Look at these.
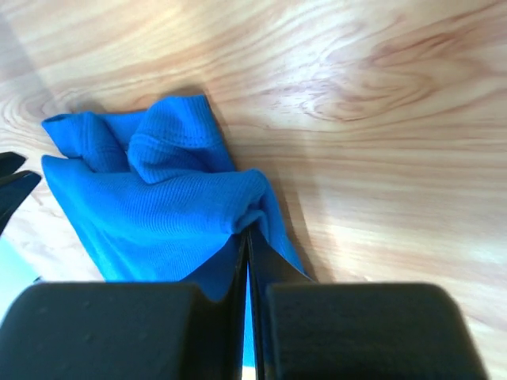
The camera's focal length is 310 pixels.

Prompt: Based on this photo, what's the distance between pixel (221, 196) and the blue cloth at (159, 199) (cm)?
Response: about 3.1 centimetres

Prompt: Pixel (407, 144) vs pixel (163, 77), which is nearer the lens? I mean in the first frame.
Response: pixel (407, 144)

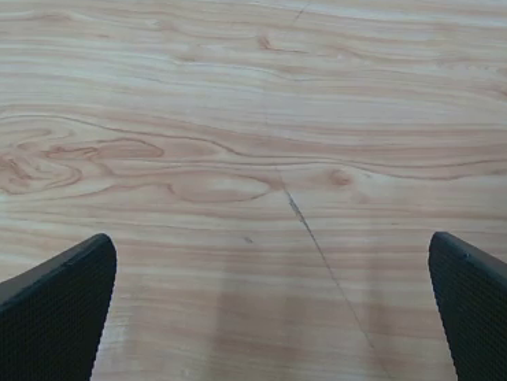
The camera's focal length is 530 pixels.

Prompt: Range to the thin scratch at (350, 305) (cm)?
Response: about 20.8 centimetres

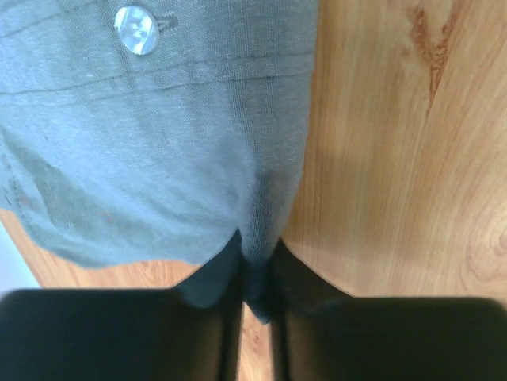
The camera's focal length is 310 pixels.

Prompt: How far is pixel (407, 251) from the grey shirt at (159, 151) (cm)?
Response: about 11.1 centimetres

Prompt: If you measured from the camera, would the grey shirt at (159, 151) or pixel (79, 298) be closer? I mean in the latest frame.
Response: pixel (79, 298)

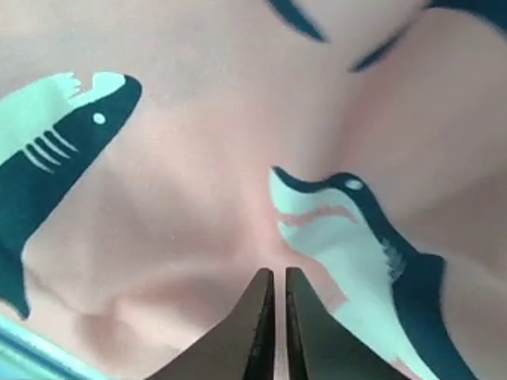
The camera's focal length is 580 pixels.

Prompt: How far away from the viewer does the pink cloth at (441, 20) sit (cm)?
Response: about 10.0 centimetres

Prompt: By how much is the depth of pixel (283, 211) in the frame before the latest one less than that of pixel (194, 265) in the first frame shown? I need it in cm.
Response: 5.6 centimetres

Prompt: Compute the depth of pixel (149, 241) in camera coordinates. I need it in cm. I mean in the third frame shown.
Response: about 18.8 centimetres

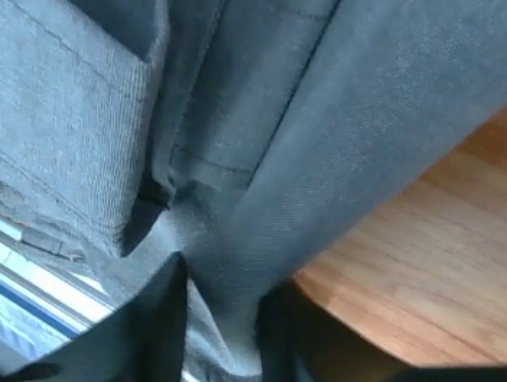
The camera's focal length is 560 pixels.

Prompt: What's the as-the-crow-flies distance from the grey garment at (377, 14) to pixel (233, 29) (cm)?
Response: about 2.8 centimetres

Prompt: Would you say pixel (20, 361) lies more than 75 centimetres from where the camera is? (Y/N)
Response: N

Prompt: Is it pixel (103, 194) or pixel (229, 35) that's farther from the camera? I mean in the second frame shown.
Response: pixel (229, 35)

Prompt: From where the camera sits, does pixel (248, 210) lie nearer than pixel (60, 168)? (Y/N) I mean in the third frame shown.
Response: Y

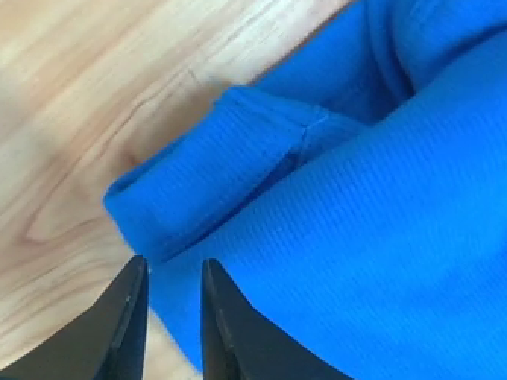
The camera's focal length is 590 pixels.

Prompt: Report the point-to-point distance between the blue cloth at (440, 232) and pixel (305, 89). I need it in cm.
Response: about 5.5 centimetres

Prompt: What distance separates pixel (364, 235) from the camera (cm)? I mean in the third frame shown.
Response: about 12.1 centimetres

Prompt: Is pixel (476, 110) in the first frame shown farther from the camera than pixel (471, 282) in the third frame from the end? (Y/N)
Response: N

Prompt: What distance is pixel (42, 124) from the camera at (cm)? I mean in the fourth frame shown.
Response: about 13.5 centimetres

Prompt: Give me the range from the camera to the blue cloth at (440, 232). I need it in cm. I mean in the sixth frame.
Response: about 15.7 centimetres

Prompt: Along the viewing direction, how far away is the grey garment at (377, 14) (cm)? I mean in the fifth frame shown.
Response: about 8.5 centimetres

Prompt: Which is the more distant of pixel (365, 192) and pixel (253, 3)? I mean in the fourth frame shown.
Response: pixel (365, 192)

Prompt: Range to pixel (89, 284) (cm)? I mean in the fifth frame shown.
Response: about 22.8 centimetres

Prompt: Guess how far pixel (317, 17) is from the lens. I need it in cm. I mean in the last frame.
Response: about 17.7 centimetres

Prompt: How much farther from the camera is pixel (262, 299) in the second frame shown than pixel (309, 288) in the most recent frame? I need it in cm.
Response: 5.6 centimetres

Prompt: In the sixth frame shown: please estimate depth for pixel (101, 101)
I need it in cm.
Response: about 16.8 centimetres

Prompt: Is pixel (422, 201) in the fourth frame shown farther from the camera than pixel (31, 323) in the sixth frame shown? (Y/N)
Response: N

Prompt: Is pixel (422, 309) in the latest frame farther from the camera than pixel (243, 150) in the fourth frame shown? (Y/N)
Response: Y

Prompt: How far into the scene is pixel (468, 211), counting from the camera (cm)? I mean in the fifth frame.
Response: about 11.8 centimetres

